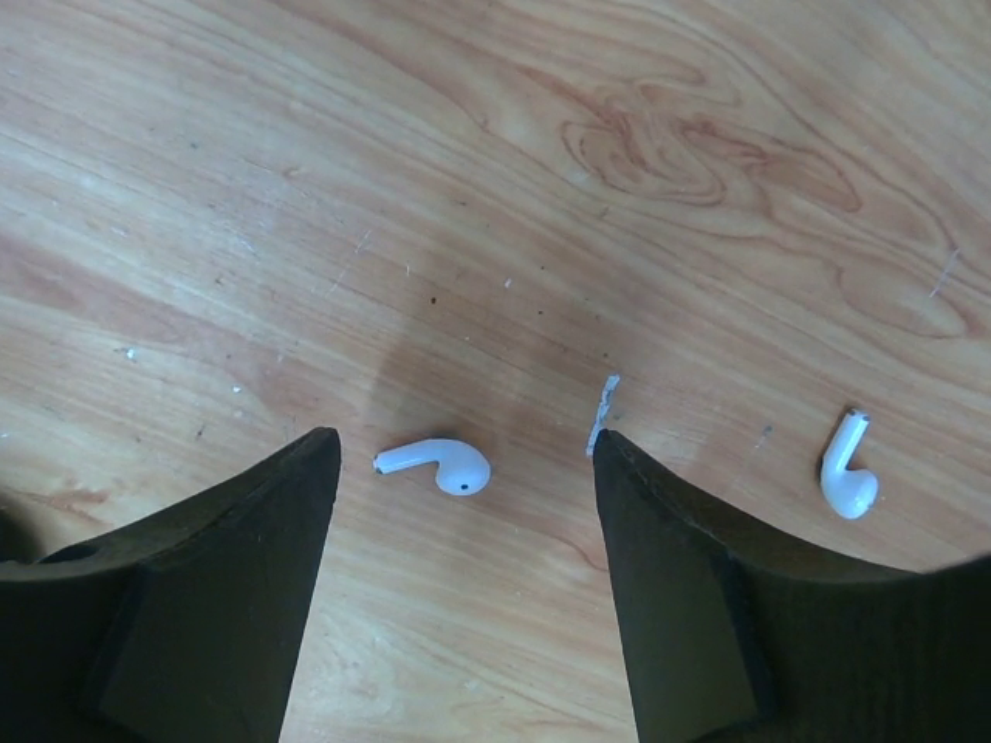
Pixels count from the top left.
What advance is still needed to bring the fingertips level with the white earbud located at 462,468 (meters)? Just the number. 0.008
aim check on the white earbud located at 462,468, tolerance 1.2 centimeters nope
